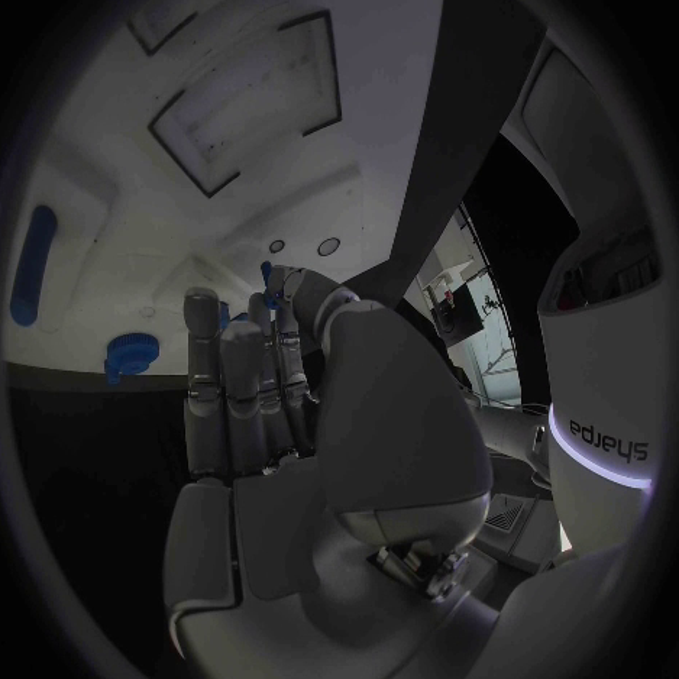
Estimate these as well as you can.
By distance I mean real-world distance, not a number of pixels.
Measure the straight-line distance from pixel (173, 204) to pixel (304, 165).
Approximately 7.5 centimetres.
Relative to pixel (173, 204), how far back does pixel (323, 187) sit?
4.1 centimetres behind.
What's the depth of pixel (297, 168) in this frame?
That's 9.3 centimetres.
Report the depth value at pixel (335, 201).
12.8 centimetres, roughly.
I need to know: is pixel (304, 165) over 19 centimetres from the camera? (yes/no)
No
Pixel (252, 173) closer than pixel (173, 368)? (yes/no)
Yes
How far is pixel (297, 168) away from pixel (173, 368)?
I get 29.0 centimetres.
